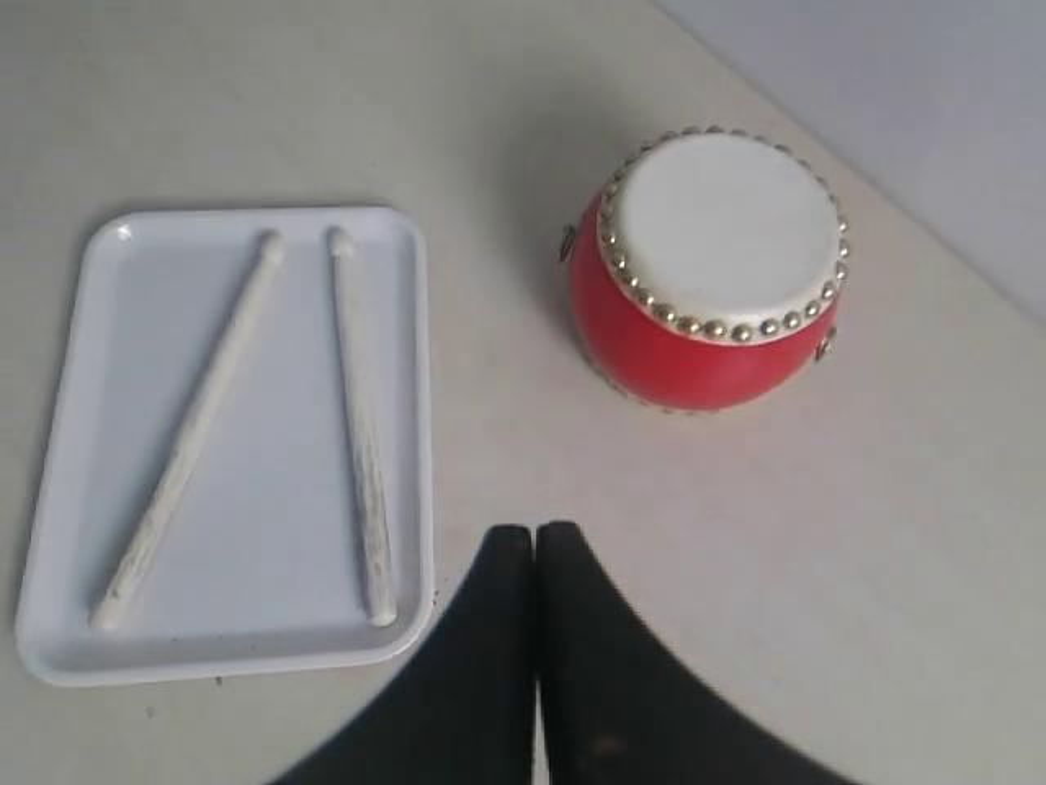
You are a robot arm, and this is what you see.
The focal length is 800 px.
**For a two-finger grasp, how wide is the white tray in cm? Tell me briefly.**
roughly 19.4 cm

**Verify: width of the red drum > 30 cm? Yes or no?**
No.

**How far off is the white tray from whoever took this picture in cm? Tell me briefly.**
The white tray sits about 40.1 cm away.

